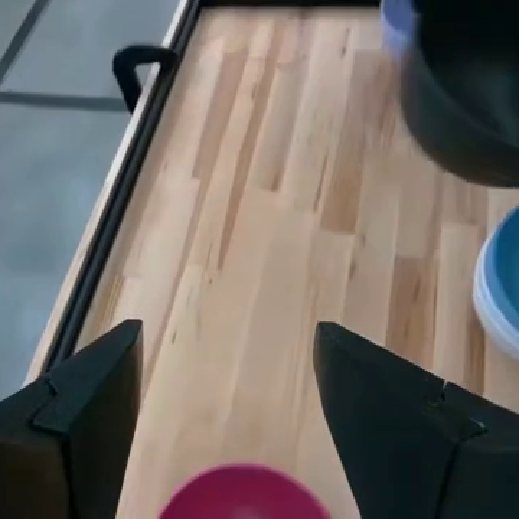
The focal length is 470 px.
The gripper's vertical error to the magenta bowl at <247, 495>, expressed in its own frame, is 245 mm down.
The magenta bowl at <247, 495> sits 372 mm from the camera.
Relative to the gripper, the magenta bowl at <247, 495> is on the right.
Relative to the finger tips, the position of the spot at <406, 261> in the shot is higher.
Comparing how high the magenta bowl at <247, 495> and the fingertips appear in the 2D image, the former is lower.
